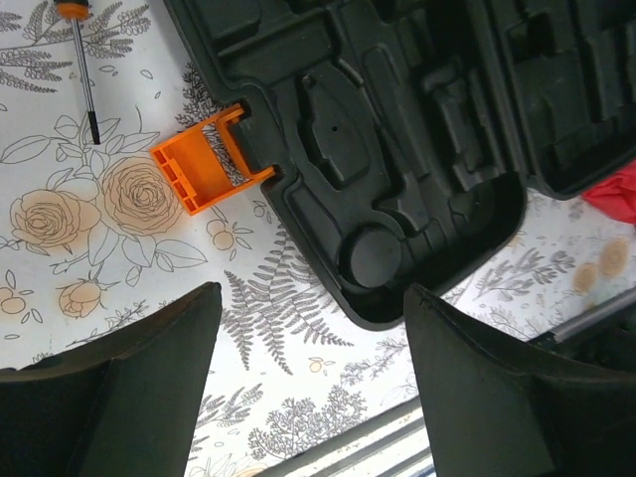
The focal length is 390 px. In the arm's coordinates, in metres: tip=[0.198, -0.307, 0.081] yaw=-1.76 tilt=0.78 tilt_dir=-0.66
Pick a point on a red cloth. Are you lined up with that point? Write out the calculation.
Red cloth: at (612, 196)
Going straight down, the gripper lands at: (258, 254)
Offset right in the picture ≈ 0.286 m
Offset up in the picture ≈ 0.027 m
Picture right, in the arm's axes = (cos(yaw), sin(yaw)) = (cos(-1.76), sin(-1.76)) = (-0.188, -0.982)
Picture up, in the arm's axes = (-sin(yaw), cos(yaw)) = (0.982, -0.188)
Move = offset right * picture right + offset up * picture up = 0.286 * (-0.188, -0.982) + 0.027 * (0.982, -0.188) = (-0.027, -0.286) m
New position = tip + move = (0.198, -0.307) + (-0.027, -0.286) = (0.171, -0.593) m
Distance to move = sqrt((-0.027)^2 + (-0.286)^2) = 0.287 m
Lined up (within 0.02 m)? 0.287 >= 0.02, so no
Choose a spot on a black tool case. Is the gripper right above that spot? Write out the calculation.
Black tool case: at (407, 118)
Going straight down, the gripper lands at: (258, 254)
Offset right in the picture ≈ 0.087 m
Offset up in the picture ≈ 0.076 m
Picture right, in the arm's axes = (cos(yaw), sin(yaw)) = (cos(-1.76), sin(-1.76)) = (-0.188, -0.982)
Picture up, in the arm's axes = (-sin(yaw), cos(yaw)) = (0.982, -0.188)
Move = offset right * picture right + offset up * picture up = 0.087 * (-0.188, -0.982) + 0.076 * (0.982, -0.188) = (0.058, -0.100) m
New position = tip + move = (0.198, -0.307) + (0.058, -0.100) = (0.256, -0.407) m
Distance to move = sqrt(0.058^2 + (-0.100)^2) = 0.116 m
Lined up (within 0.02 m)? 0.116 >= 0.02, so no
